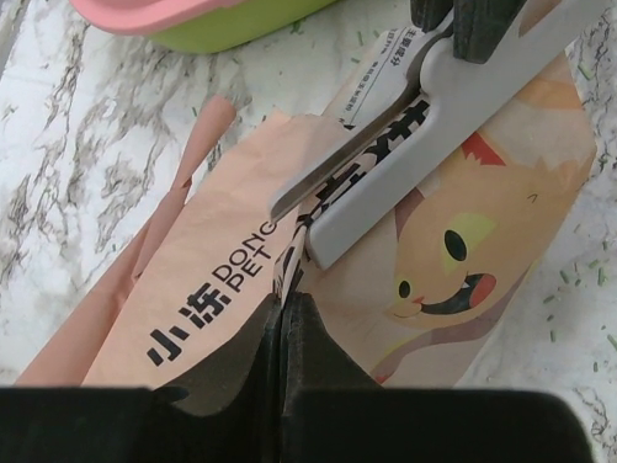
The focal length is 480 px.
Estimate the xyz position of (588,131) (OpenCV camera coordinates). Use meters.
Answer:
(0.108, -0.039, 0.186)

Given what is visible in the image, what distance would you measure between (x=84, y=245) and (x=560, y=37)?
0.329 metres

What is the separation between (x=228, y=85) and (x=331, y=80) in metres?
0.077

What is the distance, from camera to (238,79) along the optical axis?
344 mm

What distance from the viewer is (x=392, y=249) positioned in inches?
6.67

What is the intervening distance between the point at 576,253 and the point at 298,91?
197 mm

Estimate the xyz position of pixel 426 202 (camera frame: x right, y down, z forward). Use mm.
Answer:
(42, -10, 171)

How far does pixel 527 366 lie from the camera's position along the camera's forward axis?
0.254m

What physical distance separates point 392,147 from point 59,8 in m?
0.396

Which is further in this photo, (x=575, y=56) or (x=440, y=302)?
(x=575, y=56)

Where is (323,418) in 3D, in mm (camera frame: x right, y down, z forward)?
(1, 12, 32)

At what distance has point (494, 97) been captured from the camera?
0.529 ft

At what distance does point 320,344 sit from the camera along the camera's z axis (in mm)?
100

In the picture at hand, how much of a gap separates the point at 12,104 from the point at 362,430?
475 millimetres

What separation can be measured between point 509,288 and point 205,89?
9.96 inches

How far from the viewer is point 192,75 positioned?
1.172ft

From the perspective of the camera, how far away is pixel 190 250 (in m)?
0.183

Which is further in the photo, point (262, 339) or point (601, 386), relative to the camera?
point (601, 386)

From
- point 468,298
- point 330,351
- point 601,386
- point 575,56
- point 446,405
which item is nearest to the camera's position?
point 446,405

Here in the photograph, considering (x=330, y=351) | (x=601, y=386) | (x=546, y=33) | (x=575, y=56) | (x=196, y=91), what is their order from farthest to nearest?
(x=196, y=91)
(x=575, y=56)
(x=601, y=386)
(x=546, y=33)
(x=330, y=351)

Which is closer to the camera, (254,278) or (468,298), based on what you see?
(254,278)

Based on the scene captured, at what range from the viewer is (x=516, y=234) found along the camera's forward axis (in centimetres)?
18.8

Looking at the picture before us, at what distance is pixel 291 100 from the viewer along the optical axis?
1.076 feet
